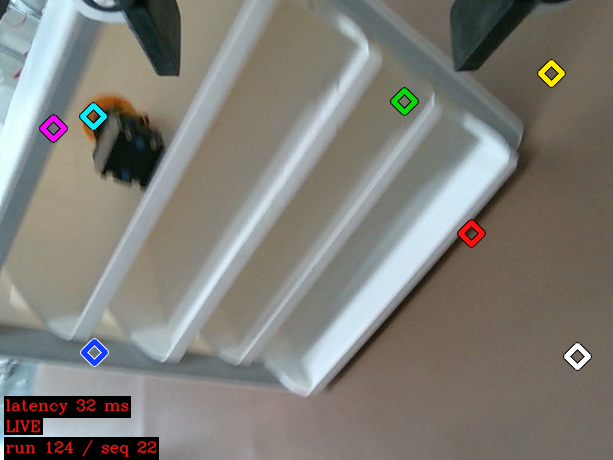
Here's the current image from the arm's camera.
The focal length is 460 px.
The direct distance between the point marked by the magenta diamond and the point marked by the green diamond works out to 20.2 centimeters.
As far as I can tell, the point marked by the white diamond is 27.2 centimeters from the camera.
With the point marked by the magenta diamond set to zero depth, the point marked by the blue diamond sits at 8.7 centimeters.
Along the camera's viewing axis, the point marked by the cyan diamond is 30.7 centimeters out.
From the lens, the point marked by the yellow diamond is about 33.7 centimeters away.
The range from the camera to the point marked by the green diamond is 29.2 centimeters.
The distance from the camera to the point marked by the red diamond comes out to 34.8 centimeters.
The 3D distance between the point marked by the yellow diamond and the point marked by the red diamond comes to 12.7 centimeters.
